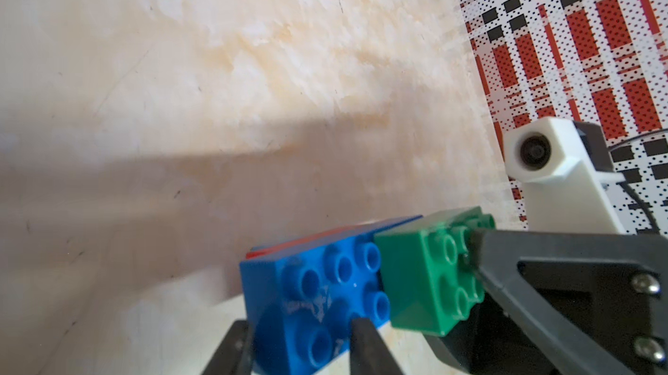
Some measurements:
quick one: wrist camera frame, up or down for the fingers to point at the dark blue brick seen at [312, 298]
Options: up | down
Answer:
up
